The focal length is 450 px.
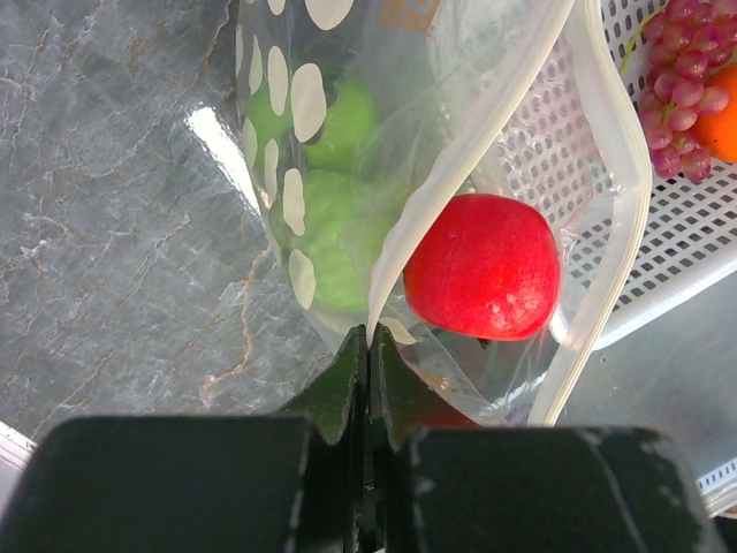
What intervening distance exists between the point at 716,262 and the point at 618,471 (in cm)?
37.0

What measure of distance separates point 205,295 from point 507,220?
252 mm

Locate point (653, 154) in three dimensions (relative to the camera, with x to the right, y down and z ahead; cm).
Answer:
(21.5, -9.6, 34.5)

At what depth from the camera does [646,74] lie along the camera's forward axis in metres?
0.346

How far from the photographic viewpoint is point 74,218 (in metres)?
0.309

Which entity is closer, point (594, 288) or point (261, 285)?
point (594, 288)

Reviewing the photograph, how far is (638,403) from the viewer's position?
0.532m

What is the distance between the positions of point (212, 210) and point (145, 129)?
0.220ft

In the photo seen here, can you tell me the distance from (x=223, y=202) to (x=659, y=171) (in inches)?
13.23

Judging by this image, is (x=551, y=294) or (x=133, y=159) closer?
(x=551, y=294)

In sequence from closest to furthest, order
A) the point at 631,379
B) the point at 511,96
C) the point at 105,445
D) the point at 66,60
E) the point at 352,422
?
the point at 105,445 < the point at 352,422 < the point at 511,96 < the point at 66,60 < the point at 631,379

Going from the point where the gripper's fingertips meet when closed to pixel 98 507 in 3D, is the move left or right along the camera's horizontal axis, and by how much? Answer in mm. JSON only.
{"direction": "left", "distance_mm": 17}

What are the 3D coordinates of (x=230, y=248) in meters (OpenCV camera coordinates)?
(-0.110, -0.023, 0.344)

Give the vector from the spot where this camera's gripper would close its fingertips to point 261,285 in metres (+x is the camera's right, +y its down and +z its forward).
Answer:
(-0.089, -0.013, 0.213)

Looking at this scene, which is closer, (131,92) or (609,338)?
(131,92)

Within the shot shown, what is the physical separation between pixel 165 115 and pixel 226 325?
6.49 inches

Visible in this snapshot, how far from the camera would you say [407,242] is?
0.382 feet

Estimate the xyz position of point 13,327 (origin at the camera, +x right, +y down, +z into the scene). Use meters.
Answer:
(-0.270, 0.037, 0.333)

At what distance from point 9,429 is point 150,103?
0.294 meters

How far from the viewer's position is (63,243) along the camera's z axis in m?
0.315

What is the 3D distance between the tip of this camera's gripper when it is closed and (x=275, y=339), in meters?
0.254

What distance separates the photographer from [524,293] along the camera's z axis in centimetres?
19.4

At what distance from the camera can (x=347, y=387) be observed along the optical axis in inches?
3.71

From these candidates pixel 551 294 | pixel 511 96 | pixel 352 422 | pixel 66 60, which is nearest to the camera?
pixel 352 422

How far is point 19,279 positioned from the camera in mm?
319

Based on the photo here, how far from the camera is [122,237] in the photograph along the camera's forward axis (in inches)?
12.69

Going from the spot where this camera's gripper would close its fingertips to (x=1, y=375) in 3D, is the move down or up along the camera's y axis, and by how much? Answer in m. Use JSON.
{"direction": "down", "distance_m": 0.056}
